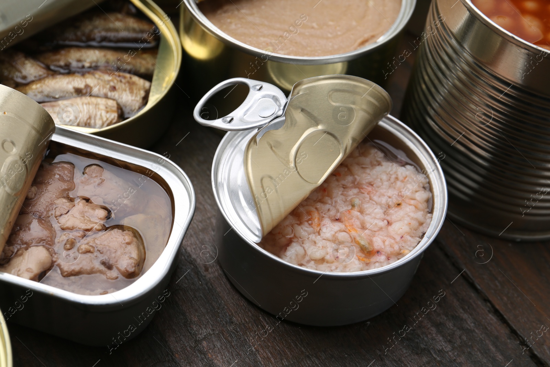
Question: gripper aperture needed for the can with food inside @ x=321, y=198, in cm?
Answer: That'd be about 8.3cm.

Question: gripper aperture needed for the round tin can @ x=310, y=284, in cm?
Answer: That'd be about 7.9cm.

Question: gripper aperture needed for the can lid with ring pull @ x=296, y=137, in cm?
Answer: That'd be about 6.3cm.

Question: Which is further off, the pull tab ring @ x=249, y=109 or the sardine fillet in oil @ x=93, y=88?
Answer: The sardine fillet in oil, I'd say.

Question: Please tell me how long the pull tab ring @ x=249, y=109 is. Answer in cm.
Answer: It comes to about 3.3cm.

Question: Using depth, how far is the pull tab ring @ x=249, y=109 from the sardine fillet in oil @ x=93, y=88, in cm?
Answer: That's roughly 8.5cm.

